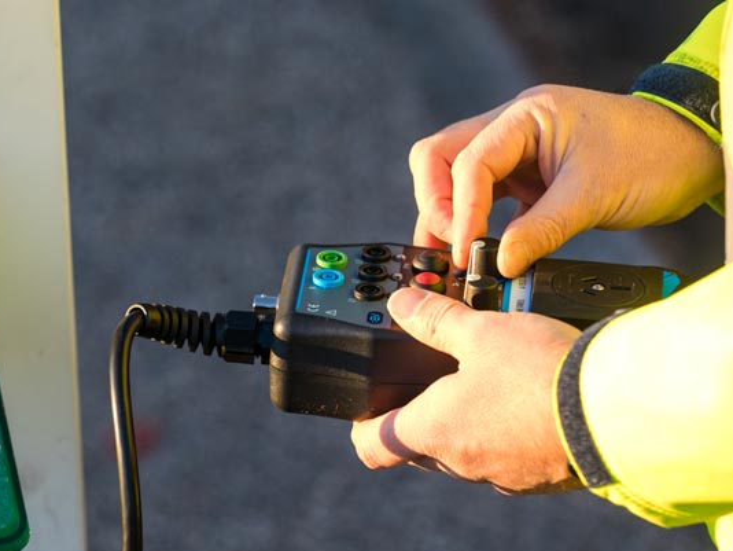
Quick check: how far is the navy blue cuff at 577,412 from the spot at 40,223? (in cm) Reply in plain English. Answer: A straight line from the navy blue cuff at 577,412 to the spot at 40,223 would be 31 centimeters long.
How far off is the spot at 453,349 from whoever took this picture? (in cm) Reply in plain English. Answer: The spot at 453,349 is at a depth of 145 centimeters.
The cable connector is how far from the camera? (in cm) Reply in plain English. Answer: From the viewpoint of this photo, the cable connector is 151 centimeters away.
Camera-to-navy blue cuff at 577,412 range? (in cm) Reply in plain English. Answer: From the viewpoint of this photo, the navy blue cuff at 577,412 is 138 centimeters away.
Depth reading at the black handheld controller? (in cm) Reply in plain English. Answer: Looking through the camera, the black handheld controller is about 148 centimeters away.
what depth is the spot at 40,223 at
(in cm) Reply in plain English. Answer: The camera sees the spot at 40,223 at a depth of 145 centimeters.
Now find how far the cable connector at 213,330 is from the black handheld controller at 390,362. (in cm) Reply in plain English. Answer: The vector from the black handheld controller at 390,362 to the cable connector at 213,330 has a length of 11 centimeters.
